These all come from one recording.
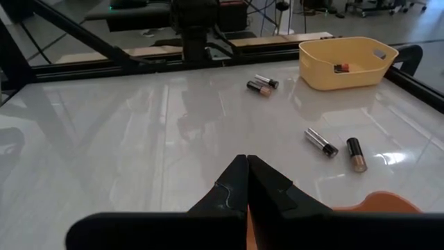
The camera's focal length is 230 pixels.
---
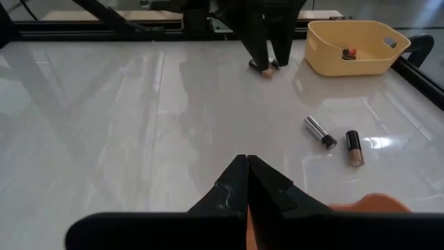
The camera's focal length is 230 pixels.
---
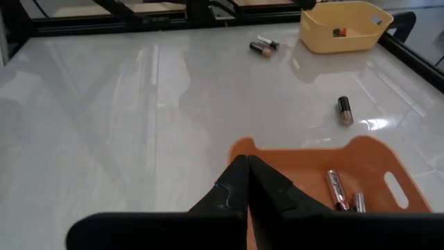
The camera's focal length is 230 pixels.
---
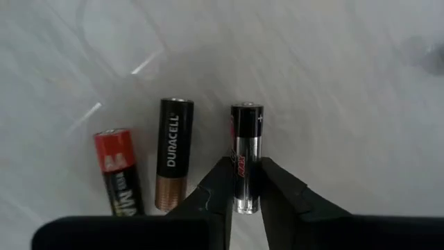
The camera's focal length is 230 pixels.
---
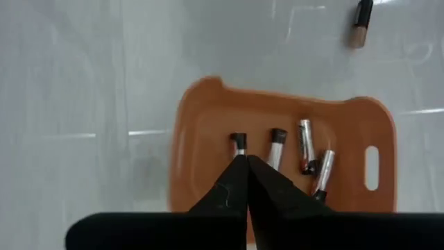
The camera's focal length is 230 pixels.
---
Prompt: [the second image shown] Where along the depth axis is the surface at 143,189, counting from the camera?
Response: 23.8 cm

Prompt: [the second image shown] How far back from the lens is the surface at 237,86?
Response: 37.1 cm

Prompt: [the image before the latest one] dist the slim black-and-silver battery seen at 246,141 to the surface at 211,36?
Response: 4.9 cm

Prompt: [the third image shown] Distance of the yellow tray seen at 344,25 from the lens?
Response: 49.0 cm

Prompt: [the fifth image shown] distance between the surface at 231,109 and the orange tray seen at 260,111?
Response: 2.7 cm

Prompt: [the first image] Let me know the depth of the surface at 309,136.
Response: 30.7 cm

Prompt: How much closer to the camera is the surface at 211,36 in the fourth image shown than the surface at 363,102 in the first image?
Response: 28.1 cm

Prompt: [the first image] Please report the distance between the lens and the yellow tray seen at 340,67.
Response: 46.0 cm

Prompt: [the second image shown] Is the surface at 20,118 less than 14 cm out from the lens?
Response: No

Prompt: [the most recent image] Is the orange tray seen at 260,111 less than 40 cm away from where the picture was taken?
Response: Yes

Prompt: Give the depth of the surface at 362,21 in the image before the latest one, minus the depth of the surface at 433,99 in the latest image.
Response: -13.9 cm

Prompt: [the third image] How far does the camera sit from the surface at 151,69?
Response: 40.8 cm

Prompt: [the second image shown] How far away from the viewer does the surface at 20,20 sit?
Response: 45.3 cm

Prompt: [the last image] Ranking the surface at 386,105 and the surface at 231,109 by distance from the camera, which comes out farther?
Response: The surface at 386,105

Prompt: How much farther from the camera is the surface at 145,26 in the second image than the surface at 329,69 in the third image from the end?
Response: 7.1 cm

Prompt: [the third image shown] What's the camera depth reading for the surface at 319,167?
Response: 24.9 cm

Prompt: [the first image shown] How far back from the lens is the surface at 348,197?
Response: 24.2 cm

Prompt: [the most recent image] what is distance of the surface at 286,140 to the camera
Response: 21.0 cm

